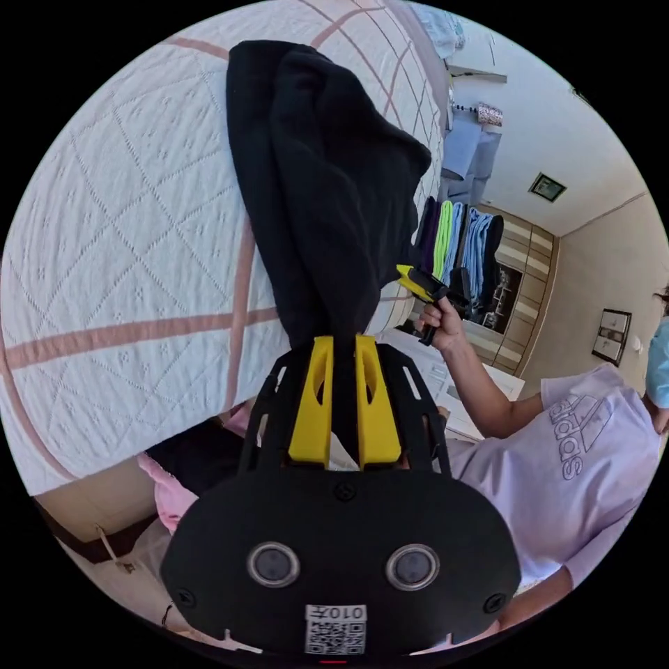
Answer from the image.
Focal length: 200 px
Input: How much distance separates the camera from the spot at (456, 338), in cm?
Output: Somewhere near 34.7 centimetres.
Input: How much distance separates the camera from the spot at (194, 242), in cm?
Output: Somewhere near 8.3 centimetres.
Input: How much distance separates the camera from the spot at (384, 408), in cm?
Output: Somewhere near 7.7 centimetres.
Input: How much distance separates the camera from the spot at (205, 365), in cm?
Output: Somewhere near 12.2 centimetres.
Input: How much distance separates the camera from the spot at (463, 230), in cm?
Output: Somewhere near 50.3 centimetres.
Input: How much distance separates the camera from the spot at (234, 352), in cm?
Output: Somewhere near 14.3 centimetres.
Input: Is the spot at (377, 402) less than 13 centimetres away from where the picture was taken?
Output: yes
